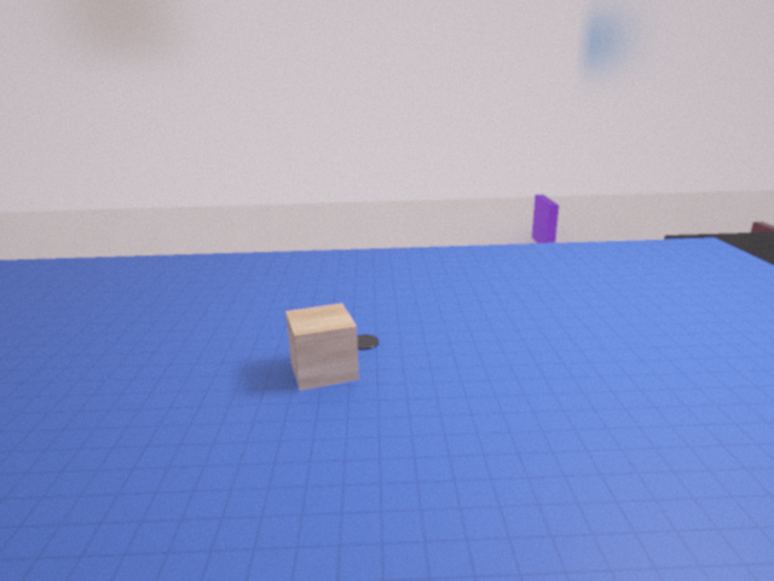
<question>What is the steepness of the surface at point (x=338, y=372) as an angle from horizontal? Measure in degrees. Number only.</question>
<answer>90</answer>
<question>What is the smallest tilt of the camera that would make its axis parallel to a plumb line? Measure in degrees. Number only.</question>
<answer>68</answer>
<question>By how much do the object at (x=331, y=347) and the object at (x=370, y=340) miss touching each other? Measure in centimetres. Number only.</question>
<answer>0.9</answer>
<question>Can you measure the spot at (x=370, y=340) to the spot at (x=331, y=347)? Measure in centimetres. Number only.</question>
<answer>7.2</answer>
